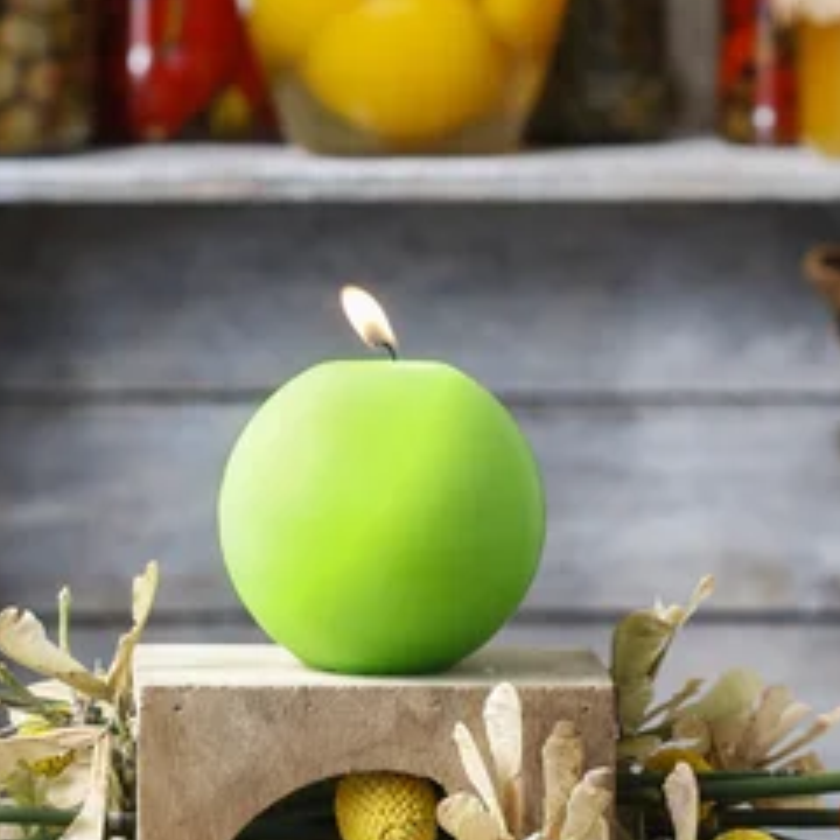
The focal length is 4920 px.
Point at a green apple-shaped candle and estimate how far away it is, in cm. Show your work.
Position in the image: (383, 512)
Opposite edges: (365, 292), (390, 673)
Span in pixels = √((390 - 365)² + (673 - 292)²) = 382 px
Actual span ≈ 11.2 cm
Depth = focal length × actual span / span in pixels = 4920 × 11.2 / 382 = 144.3 cm
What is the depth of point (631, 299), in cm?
221.4
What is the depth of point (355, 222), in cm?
221.0
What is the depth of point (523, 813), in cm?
143.6
